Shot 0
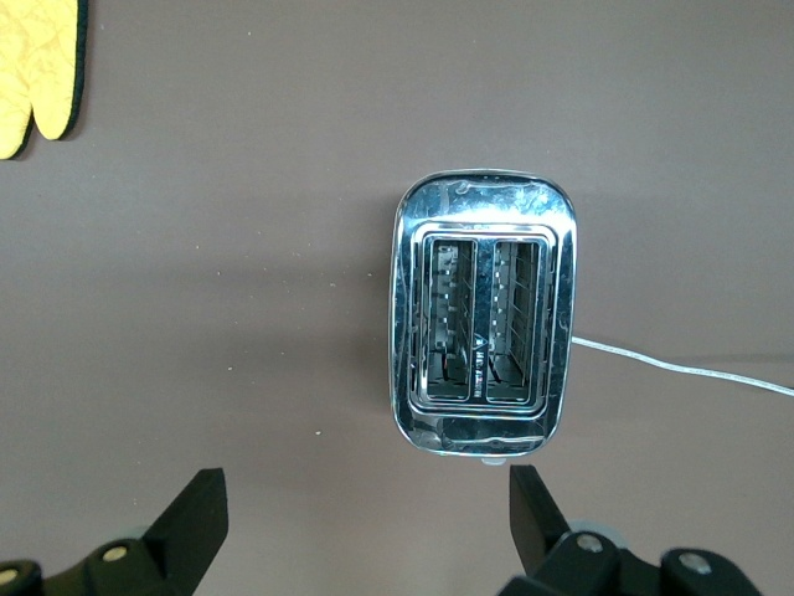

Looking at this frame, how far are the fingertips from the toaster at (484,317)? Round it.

26 centimetres

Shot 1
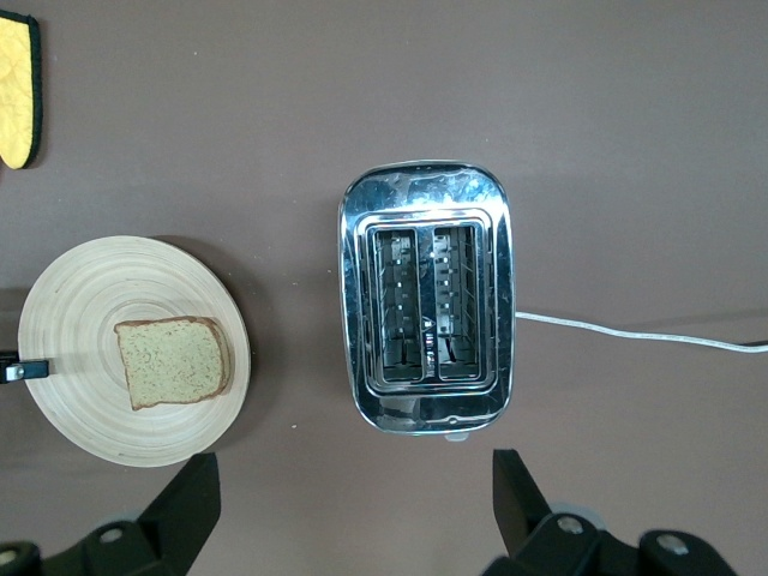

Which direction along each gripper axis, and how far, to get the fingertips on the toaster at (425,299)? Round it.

5 centimetres right, 2 centimetres up, 26 centimetres forward

